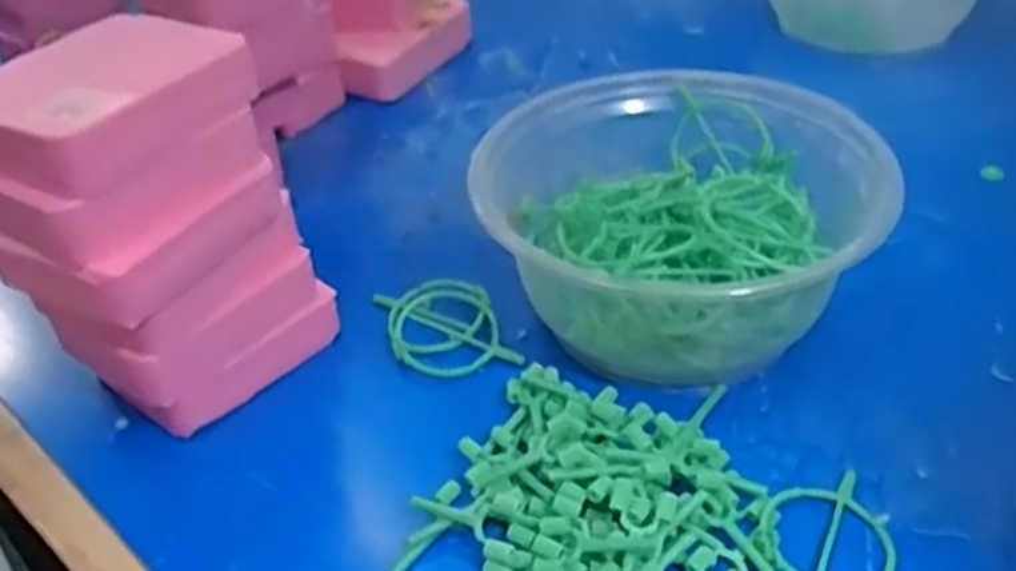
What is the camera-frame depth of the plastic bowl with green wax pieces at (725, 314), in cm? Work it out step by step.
Edge pixels: (470, 199), (904, 199)
True size across the view: about 15.2 cm
Apparent size = 904 - 470 = 434 px
Focal length: about 970 px
Depth = focal length * true size / apparent size = 970 * 15.2 / 434 = 34.0 cm
